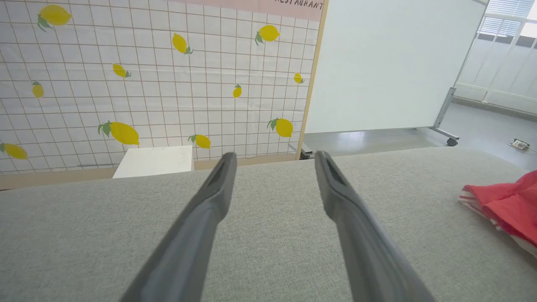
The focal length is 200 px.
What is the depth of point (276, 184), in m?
0.298
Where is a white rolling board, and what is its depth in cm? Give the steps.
Position in the image: (146, 162)
Edges: (120, 163), (192, 158)
Apparent span = √((192 − 120)² + (163 − 158)²) = 72 px
Actual span ≈ 23.1 cm
Depth = focal length × actual span ÷ apparent span = 200 × 23.1 ÷ 72 = 64.2 cm
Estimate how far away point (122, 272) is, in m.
0.168
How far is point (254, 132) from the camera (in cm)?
85.4
